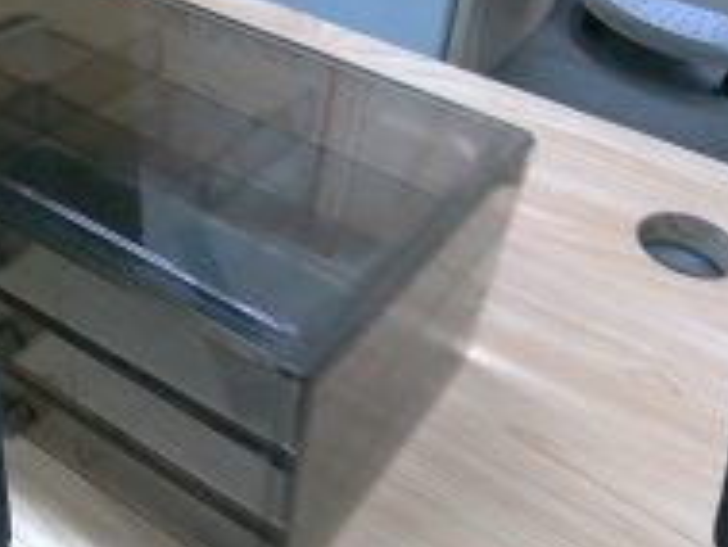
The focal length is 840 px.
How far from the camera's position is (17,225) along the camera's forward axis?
21.1cm

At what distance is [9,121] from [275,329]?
0.766 feet

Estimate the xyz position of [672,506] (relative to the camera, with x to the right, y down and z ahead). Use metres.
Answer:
(0.107, 0.082, 0.296)

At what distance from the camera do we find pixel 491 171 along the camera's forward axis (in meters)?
0.25

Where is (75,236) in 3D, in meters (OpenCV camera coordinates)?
(-0.073, -0.009, 0.208)

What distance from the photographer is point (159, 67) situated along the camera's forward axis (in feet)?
1.08

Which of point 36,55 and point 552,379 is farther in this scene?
point 36,55

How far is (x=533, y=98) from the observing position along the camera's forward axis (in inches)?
19.79

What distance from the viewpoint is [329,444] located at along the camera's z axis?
0.697 feet

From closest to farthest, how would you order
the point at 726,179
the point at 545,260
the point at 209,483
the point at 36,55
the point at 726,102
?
the point at 209,483
the point at 36,55
the point at 545,260
the point at 726,179
the point at 726,102

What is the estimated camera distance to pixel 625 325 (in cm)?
36.5

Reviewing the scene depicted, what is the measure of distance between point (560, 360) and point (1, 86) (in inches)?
10.36

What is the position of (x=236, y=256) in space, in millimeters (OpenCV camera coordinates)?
(-50, -7, 326)

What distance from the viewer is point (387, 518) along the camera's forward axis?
0.909 feet

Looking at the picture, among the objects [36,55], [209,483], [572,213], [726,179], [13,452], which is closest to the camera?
[209,483]

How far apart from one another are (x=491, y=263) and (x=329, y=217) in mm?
68

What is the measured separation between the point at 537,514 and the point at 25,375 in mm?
176

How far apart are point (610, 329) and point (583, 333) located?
0.01m

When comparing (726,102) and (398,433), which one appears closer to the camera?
(398,433)

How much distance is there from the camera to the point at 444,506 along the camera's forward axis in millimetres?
284

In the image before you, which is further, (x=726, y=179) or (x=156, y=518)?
(x=726, y=179)

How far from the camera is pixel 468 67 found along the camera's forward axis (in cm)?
160.2

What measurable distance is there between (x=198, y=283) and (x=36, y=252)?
48 mm
